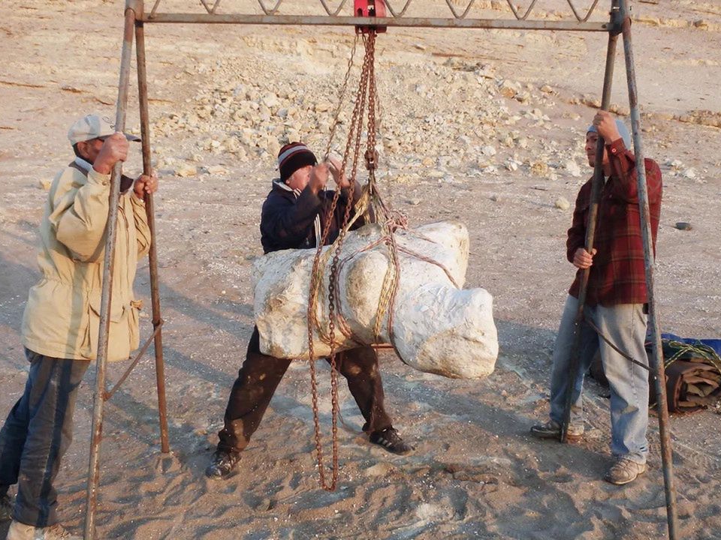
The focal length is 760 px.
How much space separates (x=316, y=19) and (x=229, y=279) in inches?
179

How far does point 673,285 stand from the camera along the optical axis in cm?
779

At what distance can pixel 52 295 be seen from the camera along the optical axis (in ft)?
10.9

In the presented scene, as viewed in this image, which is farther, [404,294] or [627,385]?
[627,385]

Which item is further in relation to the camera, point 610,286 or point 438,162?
point 438,162

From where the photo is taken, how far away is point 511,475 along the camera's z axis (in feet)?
13.5

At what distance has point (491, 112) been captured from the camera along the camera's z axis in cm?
1645

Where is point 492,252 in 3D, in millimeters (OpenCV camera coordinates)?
(1538, -206, 8849)

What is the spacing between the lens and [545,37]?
21319mm

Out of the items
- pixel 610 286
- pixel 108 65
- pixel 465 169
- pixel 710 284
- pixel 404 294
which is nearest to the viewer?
pixel 404 294

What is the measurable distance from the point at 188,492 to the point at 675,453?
9.00ft

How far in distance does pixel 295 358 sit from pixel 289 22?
155 centimetres

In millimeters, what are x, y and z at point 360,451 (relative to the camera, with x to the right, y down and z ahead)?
(3, 1048, 4404)

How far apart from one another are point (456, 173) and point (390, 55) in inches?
283

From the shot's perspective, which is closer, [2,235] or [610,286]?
[610,286]

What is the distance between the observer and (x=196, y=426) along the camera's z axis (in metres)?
4.78

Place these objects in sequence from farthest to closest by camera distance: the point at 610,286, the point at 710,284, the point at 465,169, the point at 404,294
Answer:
the point at 465,169 → the point at 710,284 → the point at 610,286 → the point at 404,294

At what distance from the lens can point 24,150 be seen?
42.3ft

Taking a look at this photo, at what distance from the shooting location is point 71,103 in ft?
49.0

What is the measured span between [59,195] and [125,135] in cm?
37

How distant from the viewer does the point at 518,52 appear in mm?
20451

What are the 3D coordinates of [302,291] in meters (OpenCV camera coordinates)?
(-0.26, 0.10, 3.45)

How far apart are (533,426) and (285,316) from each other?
192 cm
